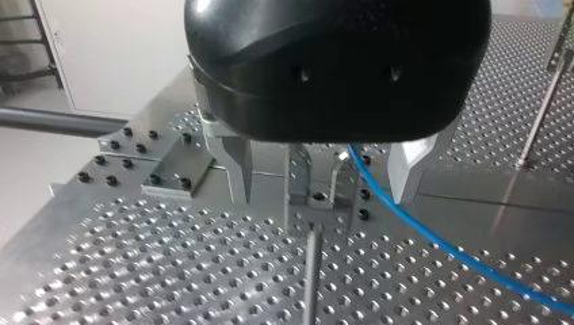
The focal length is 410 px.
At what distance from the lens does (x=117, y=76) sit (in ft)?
5.782

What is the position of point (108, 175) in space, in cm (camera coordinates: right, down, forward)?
(-18.0, 0.0, 40.6)

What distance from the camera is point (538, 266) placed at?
0.326 metres

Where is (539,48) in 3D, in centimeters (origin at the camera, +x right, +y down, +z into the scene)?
(45.5, -23.4, 75.7)

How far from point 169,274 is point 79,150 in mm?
1605

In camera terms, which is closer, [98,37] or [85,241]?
[85,241]

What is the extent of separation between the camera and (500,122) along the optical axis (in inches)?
20.45

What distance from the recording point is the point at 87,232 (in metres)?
0.345

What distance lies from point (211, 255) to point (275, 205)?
0.080m

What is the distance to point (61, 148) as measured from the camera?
5.609 ft

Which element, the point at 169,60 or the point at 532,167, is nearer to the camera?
the point at 532,167

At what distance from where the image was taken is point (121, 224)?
1.161ft

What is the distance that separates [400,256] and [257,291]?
4.62 inches

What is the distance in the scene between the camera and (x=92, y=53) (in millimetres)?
1717

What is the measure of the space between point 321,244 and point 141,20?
1627 millimetres

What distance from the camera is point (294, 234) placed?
0.200m

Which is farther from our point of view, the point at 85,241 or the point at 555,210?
the point at 555,210

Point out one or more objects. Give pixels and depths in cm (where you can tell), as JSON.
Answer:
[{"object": "metal bracket", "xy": [171, 178], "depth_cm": 40.0}, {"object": "cable", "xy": [421, 230]}, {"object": "clip", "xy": [321, 197], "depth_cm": 19.7}]
